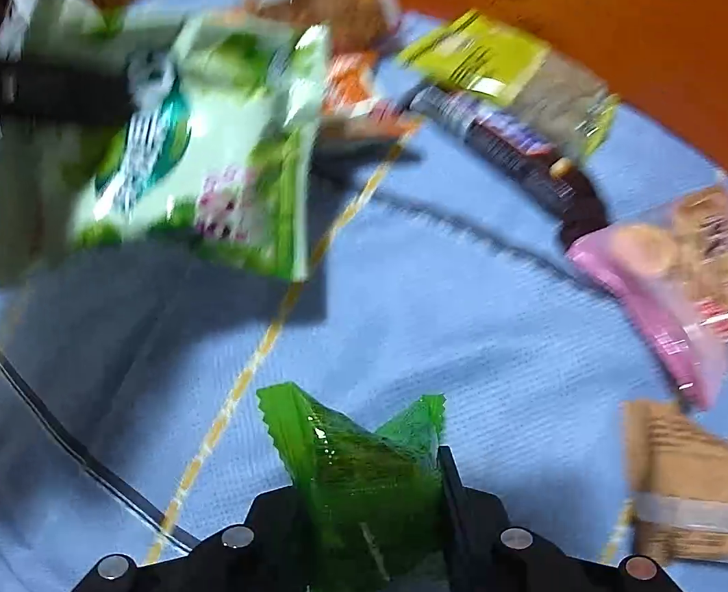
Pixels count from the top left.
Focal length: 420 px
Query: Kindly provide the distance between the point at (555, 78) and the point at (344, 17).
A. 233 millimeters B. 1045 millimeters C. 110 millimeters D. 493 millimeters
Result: C
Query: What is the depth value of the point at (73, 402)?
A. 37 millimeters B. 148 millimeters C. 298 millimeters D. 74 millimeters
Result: B
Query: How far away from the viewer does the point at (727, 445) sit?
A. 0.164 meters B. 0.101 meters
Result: B
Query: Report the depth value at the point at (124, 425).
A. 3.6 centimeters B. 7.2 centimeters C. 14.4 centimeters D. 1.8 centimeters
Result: C
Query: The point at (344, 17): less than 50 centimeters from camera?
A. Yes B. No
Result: A
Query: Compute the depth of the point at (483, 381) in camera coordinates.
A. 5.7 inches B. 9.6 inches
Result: A
